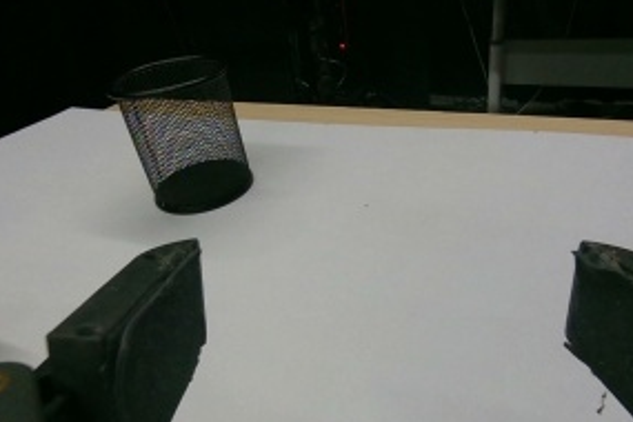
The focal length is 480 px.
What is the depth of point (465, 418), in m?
0.202
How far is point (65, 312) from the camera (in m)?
0.294
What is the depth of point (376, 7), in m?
1.738
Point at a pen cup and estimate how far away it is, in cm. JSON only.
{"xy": [169, 94], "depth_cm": 32.1}
